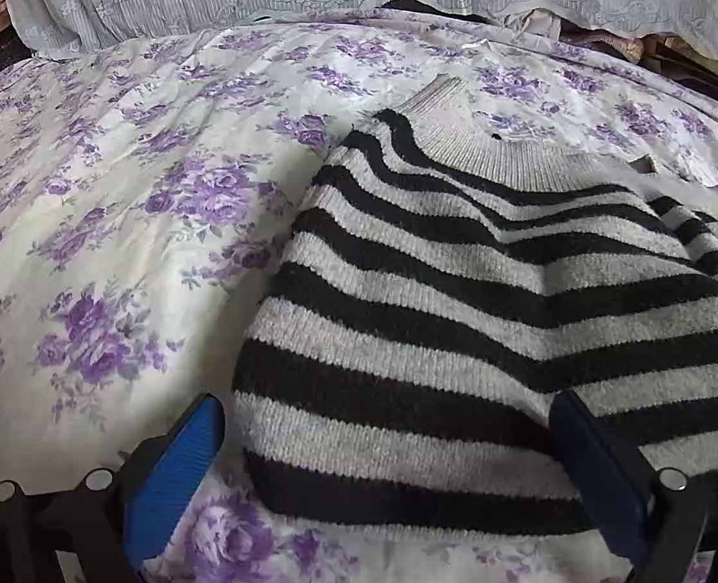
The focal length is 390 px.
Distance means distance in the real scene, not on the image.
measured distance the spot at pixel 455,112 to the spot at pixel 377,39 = 10.1 in.
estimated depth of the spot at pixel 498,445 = 4.0 in.
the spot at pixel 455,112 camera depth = 8.2 in.
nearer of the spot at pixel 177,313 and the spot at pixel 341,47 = The spot at pixel 177,313.
